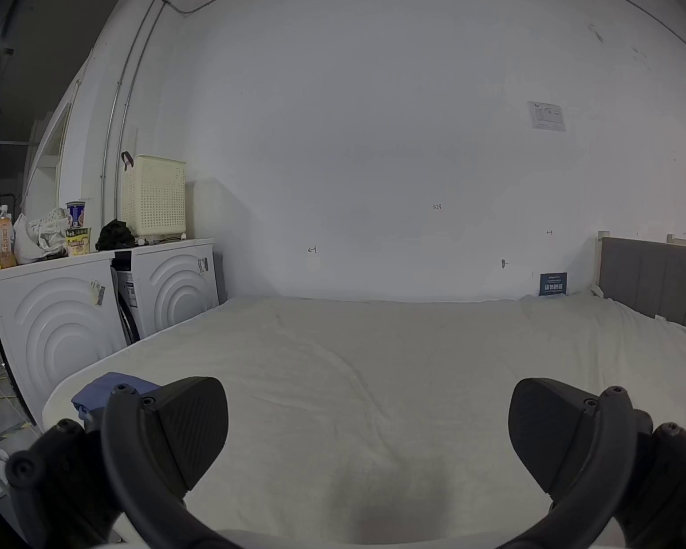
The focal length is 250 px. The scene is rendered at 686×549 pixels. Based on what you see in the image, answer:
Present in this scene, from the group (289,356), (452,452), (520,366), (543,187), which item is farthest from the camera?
(543,187)

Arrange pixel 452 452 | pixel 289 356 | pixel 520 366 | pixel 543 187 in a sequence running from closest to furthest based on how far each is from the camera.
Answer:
pixel 452 452 → pixel 520 366 → pixel 289 356 → pixel 543 187

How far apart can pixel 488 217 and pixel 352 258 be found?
2.342 feet

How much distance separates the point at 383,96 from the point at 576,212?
3.947 ft

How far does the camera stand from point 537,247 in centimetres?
101.9

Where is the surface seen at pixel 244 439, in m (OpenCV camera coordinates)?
(-0.186, 0.306, 0.388)

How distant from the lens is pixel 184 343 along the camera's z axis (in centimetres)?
75.1

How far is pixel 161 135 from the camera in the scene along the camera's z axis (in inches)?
60.70

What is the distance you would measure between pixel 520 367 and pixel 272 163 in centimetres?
145.9

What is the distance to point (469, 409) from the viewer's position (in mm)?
422

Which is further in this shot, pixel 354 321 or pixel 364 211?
pixel 364 211

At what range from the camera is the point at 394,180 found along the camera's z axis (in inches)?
45.64

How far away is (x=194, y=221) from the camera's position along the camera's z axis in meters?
1.54

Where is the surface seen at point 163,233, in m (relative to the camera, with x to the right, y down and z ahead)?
(-1.052, -0.215, 1.235)

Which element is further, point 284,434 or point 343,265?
point 343,265

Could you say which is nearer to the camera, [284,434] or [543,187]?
[284,434]

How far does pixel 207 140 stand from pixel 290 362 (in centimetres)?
157.3

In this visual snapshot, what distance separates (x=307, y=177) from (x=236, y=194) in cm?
48.4

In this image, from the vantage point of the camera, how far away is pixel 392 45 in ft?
3.28

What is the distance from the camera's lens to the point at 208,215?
1.50 meters

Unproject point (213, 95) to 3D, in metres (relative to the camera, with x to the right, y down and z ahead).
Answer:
(-0.953, -1.237, 1.347)

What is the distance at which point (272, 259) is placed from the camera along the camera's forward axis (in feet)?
4.64

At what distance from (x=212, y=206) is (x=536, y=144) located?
1937 mm
